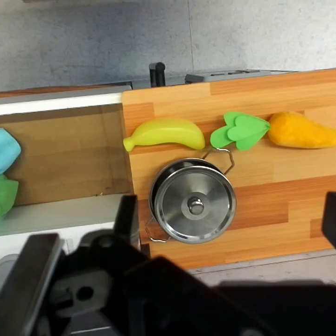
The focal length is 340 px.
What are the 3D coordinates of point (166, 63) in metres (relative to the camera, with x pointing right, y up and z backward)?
(-0.003, 0.290, -0.948)

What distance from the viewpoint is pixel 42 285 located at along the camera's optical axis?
0.295 feet

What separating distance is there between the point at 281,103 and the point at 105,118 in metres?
0.245

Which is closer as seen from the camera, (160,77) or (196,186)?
(196,186)

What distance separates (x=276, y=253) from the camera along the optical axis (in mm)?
478

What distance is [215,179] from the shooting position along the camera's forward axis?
40.5cm

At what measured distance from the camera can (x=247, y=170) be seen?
1.445 feet

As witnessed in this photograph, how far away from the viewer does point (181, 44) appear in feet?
3.076

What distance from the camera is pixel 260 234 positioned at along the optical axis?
467 mm

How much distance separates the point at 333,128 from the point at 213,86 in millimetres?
166

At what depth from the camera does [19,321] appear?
0.078m

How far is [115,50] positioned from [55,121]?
500mm

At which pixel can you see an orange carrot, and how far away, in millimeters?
(304, 131), 395 millimeters

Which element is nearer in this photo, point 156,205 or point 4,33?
point 156,205

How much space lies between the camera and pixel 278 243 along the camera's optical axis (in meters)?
0.473

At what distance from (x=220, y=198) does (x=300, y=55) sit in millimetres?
738

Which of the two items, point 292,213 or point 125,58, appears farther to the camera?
point 125,58

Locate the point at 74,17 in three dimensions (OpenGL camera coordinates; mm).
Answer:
(-243, 391, -899)
